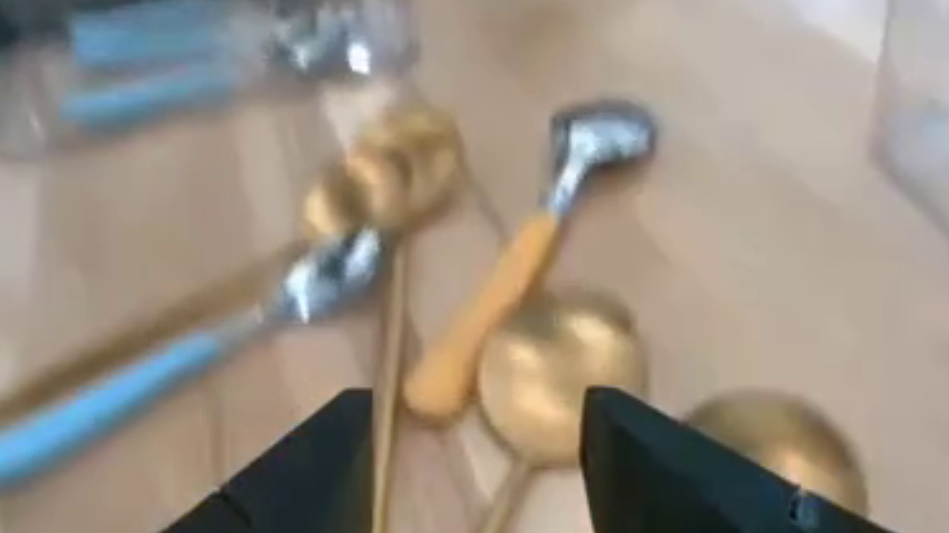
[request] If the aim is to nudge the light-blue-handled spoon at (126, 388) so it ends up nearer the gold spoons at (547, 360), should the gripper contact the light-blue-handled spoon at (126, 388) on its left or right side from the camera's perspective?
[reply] left
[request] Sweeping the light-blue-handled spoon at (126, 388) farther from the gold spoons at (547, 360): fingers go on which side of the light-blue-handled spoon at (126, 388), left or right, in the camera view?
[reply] right
